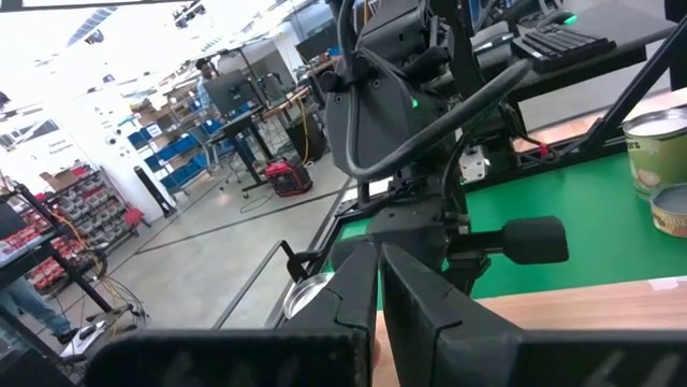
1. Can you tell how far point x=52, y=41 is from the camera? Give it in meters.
4.558 meters from the camera.
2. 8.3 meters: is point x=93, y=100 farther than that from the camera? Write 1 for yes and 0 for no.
0
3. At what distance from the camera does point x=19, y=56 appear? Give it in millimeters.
4382 millimeters, roughly.
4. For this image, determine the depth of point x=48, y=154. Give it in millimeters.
5065 millimeters, roughly.
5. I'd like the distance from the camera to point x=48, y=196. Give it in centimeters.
Maybe 503.2 centimeters.
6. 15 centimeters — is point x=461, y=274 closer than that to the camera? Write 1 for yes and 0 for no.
0
